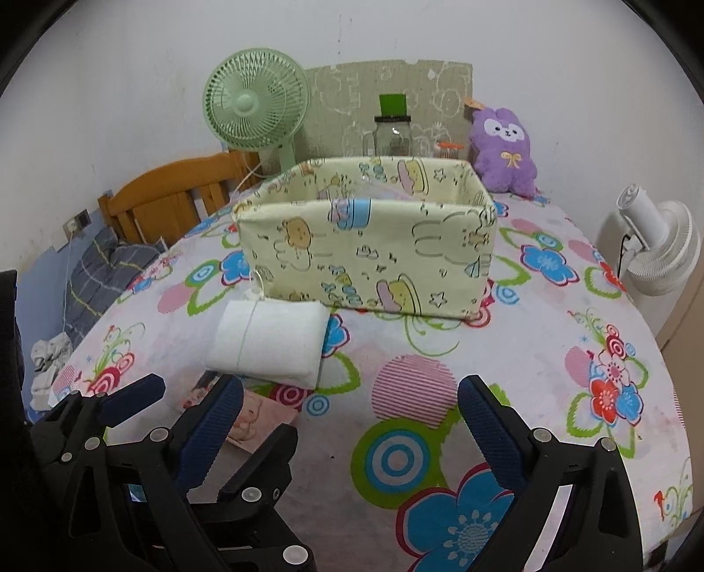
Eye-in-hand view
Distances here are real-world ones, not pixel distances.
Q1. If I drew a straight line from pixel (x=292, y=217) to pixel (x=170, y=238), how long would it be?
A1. 98.9 centimeters

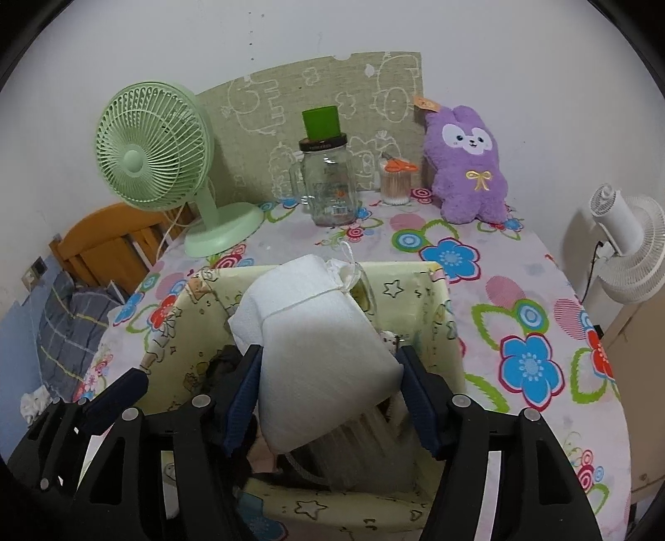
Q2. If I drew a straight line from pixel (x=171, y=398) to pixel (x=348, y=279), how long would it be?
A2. 15.2 centimeters

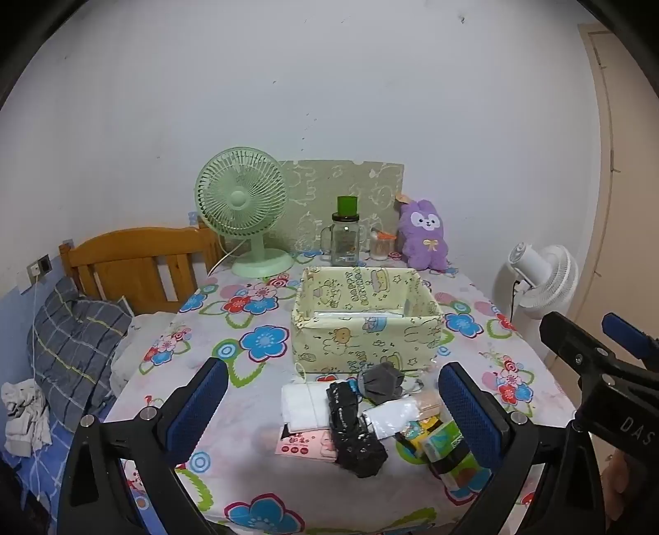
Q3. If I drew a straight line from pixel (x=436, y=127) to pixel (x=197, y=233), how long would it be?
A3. 81.5 centimeters

